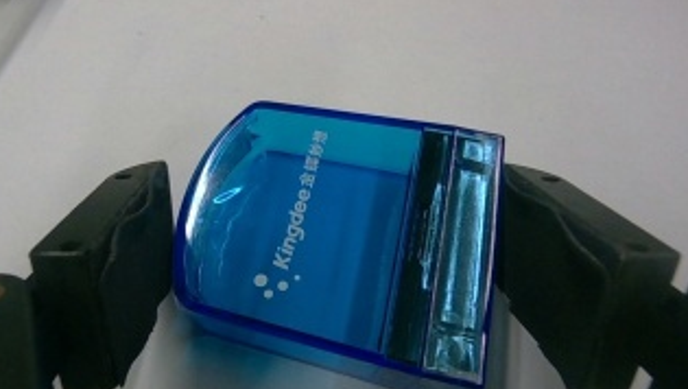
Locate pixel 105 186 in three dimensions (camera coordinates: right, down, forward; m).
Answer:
(-0.043, -0.001, 0.081)

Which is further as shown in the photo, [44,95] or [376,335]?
[44,95]

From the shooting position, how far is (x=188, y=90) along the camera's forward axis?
0.127 m

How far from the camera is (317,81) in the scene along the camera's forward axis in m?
0.131

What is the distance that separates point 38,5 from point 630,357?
0.173m

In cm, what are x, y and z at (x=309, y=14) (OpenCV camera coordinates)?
(-1.1, -5.4, 14.4)

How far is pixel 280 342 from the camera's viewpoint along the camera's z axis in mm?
82

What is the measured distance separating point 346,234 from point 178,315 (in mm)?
40

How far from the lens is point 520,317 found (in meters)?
0.090

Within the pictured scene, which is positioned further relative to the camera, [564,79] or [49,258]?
[564,79]

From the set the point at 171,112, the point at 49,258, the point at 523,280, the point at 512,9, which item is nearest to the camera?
the point at 49,258

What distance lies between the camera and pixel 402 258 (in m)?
0.086

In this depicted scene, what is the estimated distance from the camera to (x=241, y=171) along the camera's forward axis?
0.096 m

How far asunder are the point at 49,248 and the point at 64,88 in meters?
0.081

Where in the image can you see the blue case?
[339, 241]

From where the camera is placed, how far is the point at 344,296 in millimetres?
83

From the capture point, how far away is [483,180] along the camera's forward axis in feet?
0.285

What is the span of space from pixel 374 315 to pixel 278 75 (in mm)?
77
